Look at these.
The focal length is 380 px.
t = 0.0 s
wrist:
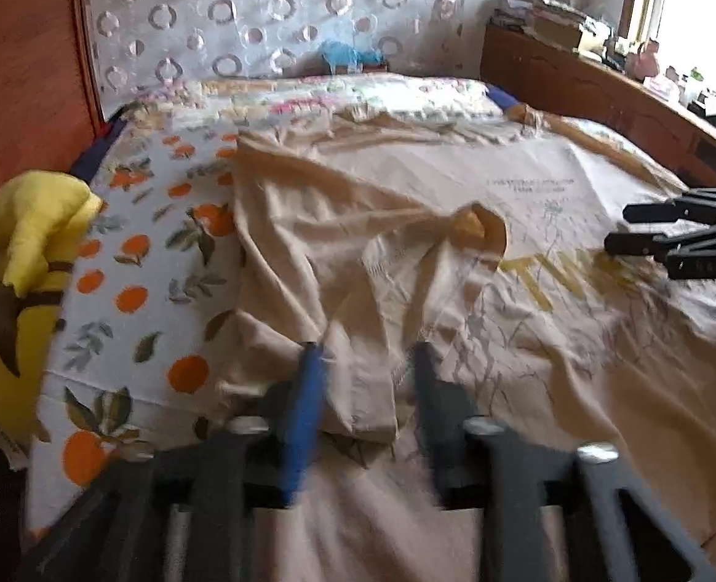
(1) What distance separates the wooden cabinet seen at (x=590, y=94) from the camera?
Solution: 1.292 m
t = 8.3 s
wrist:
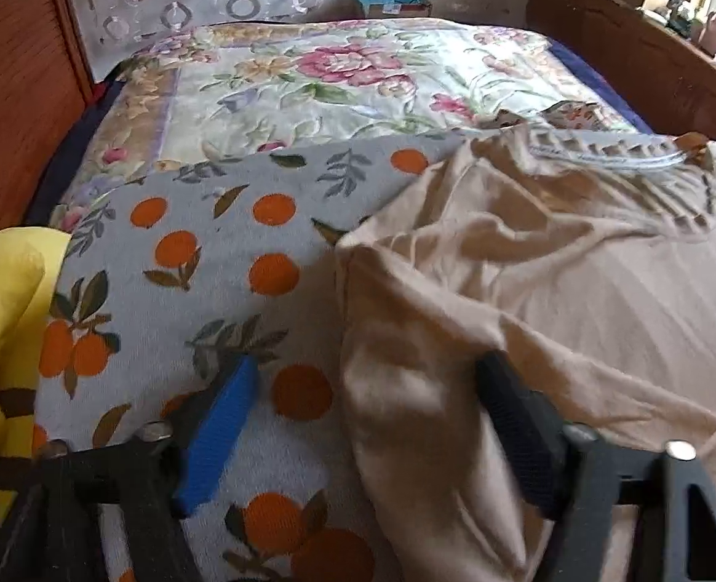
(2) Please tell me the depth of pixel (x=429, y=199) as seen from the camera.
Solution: 0.163 m
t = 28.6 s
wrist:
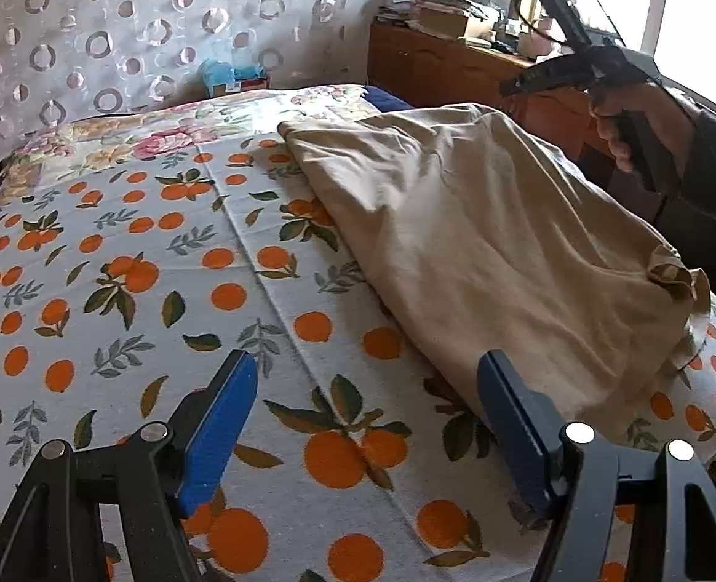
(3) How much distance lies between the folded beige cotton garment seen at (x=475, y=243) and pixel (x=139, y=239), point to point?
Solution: 0.225 m
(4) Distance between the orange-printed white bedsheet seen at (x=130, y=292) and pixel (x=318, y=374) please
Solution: 0.121 m
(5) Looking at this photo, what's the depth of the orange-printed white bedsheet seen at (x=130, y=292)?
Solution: 0.193 m
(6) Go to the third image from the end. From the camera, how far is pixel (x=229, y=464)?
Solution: 0.066 m
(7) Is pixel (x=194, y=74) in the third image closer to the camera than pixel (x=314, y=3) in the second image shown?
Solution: No
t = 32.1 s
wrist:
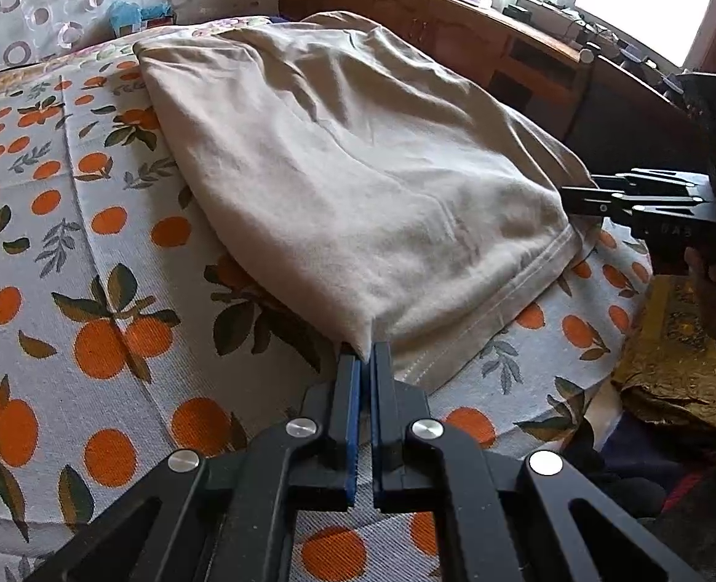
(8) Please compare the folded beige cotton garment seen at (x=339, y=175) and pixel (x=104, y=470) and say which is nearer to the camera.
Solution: Pixel (x=104, y=470)
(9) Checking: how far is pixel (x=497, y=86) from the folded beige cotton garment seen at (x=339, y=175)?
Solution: 1.286 m
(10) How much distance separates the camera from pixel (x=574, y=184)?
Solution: 0.248 m
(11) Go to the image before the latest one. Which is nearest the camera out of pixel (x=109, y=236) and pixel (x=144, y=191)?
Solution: Pixel (x=109, y=236)
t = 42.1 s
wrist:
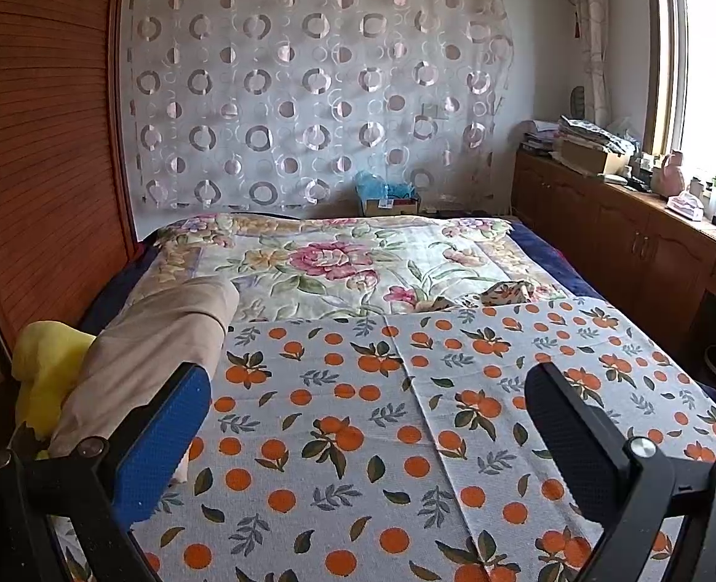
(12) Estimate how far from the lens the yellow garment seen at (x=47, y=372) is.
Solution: 0.362 m
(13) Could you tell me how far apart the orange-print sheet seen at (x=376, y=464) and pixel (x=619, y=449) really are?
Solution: 0.239 m
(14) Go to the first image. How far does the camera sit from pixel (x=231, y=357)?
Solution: 0.168 m
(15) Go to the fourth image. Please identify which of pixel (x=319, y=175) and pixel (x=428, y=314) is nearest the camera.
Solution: Pixel (x=428, y=314)
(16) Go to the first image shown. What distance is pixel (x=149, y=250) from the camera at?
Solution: 0.215 m
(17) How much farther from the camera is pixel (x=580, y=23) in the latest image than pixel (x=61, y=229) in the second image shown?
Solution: 1.105 m
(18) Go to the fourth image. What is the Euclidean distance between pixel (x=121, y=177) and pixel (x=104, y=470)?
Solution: 0.154 m
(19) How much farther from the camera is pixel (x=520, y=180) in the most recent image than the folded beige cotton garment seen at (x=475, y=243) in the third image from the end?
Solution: 1.859 m
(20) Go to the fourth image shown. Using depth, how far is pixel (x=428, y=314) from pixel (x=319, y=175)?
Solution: 0.088 m
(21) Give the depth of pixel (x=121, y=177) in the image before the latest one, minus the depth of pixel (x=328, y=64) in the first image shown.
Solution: -1.495 m
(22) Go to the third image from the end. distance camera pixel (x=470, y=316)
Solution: 0.197 m
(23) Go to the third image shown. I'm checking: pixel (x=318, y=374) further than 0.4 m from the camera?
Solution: No
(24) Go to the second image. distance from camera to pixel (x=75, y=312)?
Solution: 0.129 m
